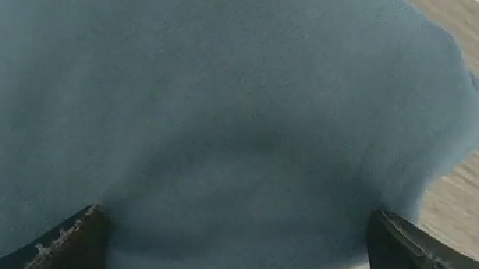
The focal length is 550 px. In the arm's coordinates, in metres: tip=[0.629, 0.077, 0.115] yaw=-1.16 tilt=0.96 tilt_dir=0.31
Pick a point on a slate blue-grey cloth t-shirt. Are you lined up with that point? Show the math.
Slate blue-grey cloth t-shirt: at (67, 14)
Going straight down, the gripper lands at: (241, 223)
Error right in the picture ~ -0.049 m
Error up in the picture ~ 0.058 m
Picture right, in the arm's axes = (cos(yaw), sin(yaw)) = (cos(-1.16), sin(-1.16)) = (0.399, -0.917)
Picture up, in the arm's axes = (-sin(yaw), cos(yaw)) = (0.917, 0.399)
Move = error right * picture right + error up * picture up = -0.049 * (0.399, -0.917) + 0.058 * (0.917, 0.399) = (0.034, 0.068) m
New position = tip + move = (0.629, 0.077) + (0.034, 0.068) = (0.663, 0.145) m
Length of the move = sqrt(0.034**2 + 0.068**2) = 0.076 m
Lined up (within 0.02 m)? 0.076 >= 0.02, so no
